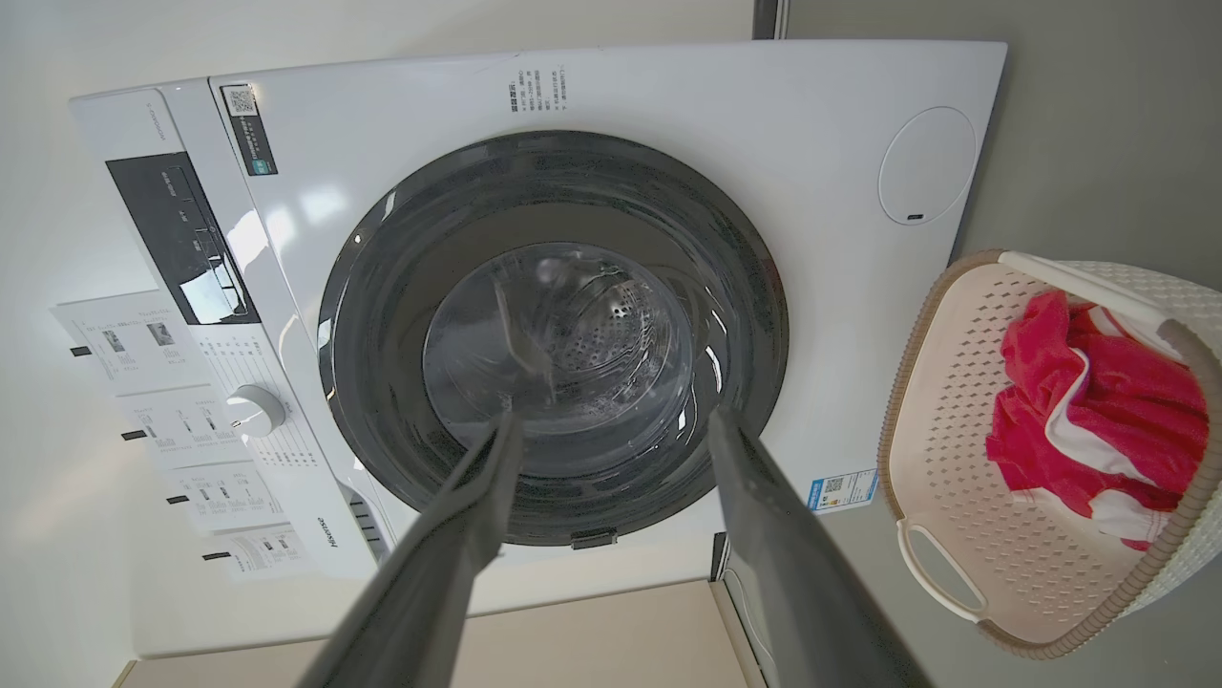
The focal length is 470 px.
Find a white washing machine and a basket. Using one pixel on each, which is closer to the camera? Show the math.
White washing machine: pixel (608, 240), depth ~ 46.6 cm
Basket: pixel (1054, 574), depth ~ 40.7 cm
Comparison: 40.7 < 46.6
Answer: basket
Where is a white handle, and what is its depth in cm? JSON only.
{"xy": [974, 617], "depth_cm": 39.7}
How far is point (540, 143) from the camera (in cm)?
40.8
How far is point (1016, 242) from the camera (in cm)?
46.6
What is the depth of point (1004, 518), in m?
0.472
